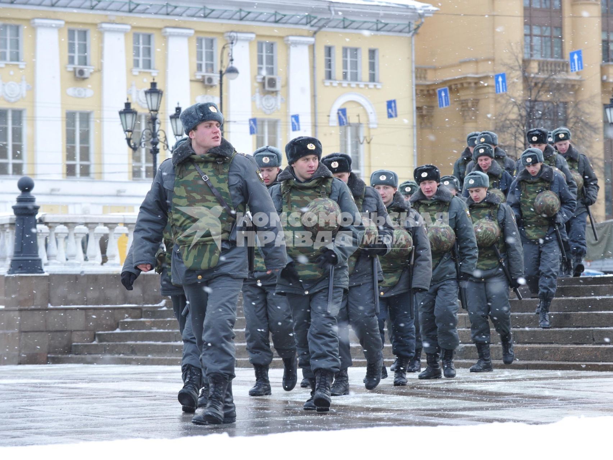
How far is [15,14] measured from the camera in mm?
39692

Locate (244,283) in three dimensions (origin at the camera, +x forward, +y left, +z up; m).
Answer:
(10.22, 0.54, -0.46)

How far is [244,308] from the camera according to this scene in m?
10.2

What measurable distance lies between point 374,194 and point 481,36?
145 ft

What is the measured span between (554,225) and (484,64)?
39.1 metres

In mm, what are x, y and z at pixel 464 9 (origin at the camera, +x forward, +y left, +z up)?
(53068, -7083, 9909)

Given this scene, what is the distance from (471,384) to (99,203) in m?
31.9

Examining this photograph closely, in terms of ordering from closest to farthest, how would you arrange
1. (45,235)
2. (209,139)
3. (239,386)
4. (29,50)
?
(209,139) < (239,386) < (45,235) < (29,50)

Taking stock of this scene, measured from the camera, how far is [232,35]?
43198 millimetres

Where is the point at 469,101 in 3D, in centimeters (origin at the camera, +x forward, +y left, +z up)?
(5235, -721, 568)

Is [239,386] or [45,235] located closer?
[239,386]

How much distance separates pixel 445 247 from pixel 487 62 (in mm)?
41499

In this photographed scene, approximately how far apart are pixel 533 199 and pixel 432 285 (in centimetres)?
275

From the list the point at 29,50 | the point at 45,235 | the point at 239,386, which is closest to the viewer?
the point at 239,386

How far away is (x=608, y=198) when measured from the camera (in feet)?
180

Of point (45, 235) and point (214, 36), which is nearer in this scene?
point (45, 235)

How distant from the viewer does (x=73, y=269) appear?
17.2 m

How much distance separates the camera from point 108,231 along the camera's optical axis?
58.8 feet

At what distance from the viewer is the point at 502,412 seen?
24.2 ft

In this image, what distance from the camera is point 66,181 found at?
40.2 m

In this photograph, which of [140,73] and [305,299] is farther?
[140,73]

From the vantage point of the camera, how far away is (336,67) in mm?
45965

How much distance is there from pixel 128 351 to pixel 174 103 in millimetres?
26482
